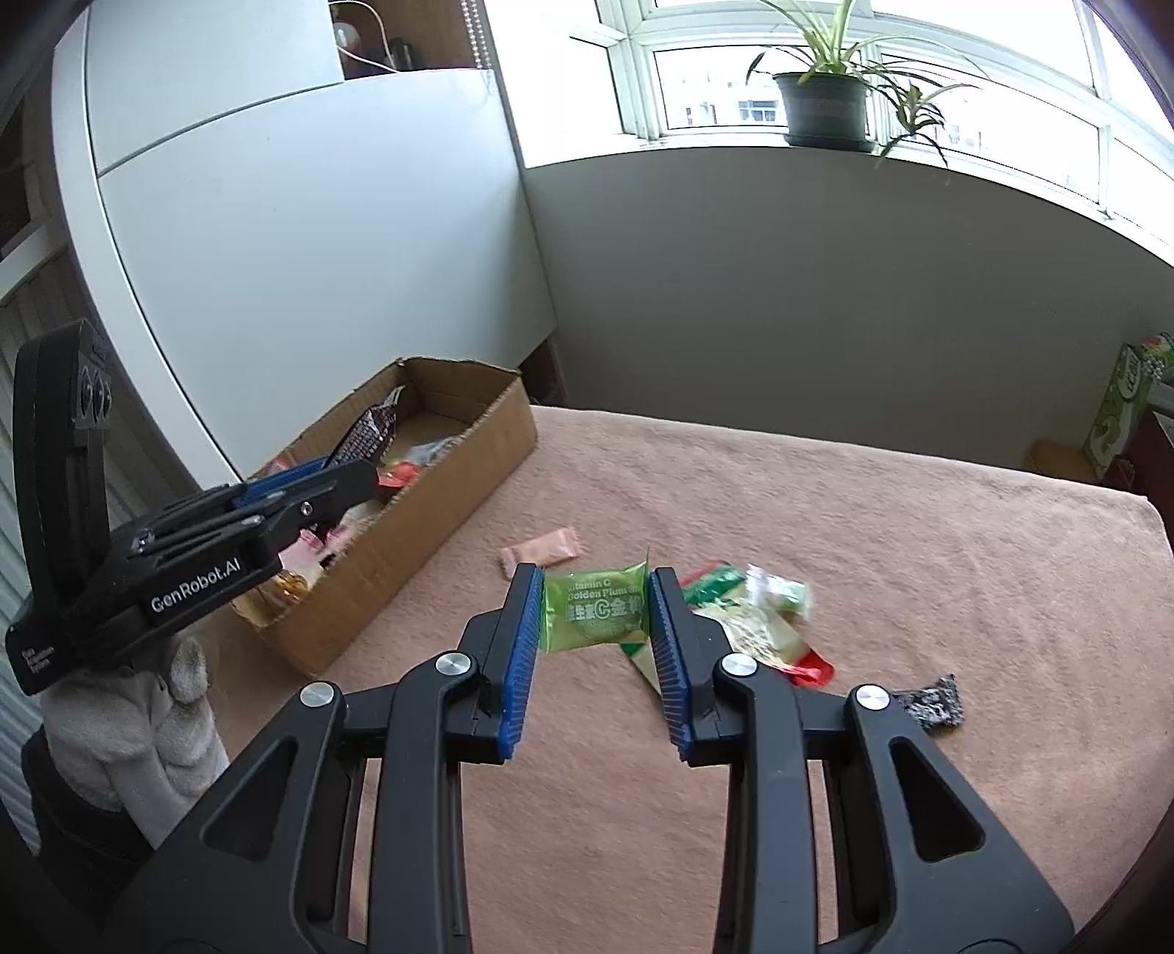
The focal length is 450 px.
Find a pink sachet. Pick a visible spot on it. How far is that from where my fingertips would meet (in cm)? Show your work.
Where the fingertips would meet: at (593, 587), depth ≈ 12.9 cm
Pink sachet: at (541, 549), depth ≈ 27.2 cm
Ahead = object depth - fingertip depth = 27.2 - 12.9 = 14.3 cm
Right of the fingertips ≈ -3.0 cm
Down from the fingertips ≈ 1.6 cm
Straight-line distance = √(ahead² + right² + down²) = √(14.3² + (-3.0)² + 1.6²) = 14.7 cm
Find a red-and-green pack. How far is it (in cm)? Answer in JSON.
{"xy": [764, 631], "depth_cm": 20.2}
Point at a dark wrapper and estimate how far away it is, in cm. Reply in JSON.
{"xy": [932, 701], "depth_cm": 14.4}
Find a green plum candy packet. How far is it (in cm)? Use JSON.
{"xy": [596, 613], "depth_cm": 11.5}
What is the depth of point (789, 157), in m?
0.476
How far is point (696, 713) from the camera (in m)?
0.067
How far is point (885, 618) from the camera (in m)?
0.192
